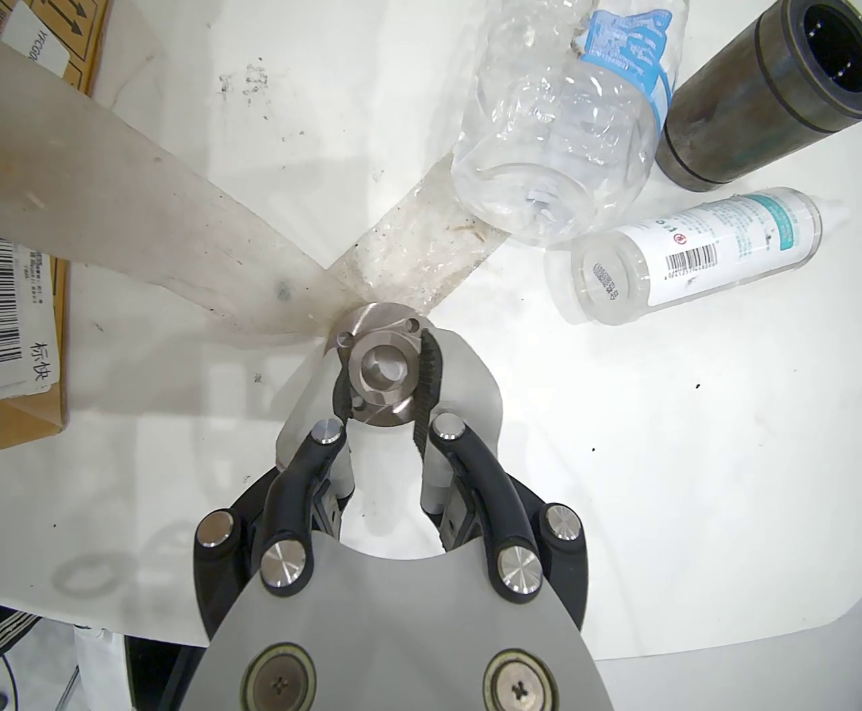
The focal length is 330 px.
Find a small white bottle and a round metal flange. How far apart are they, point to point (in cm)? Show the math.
Small white bottle: at (630, 273), depth ≈ 11.9 cm
Round metal flange: at (378, 339), depth ≈ 11.2 cm
Offset across the image ≈ 9.8 cm
Depth offset = 11.9 - 11.2 = 0.7 cm
Straight-line distance = √(offset across the image² + depth offset²) = √(9.8² + 0.7²) = 9.8 cm
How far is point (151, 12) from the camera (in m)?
0.143
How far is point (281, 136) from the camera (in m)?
0.147
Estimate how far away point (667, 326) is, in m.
0.155
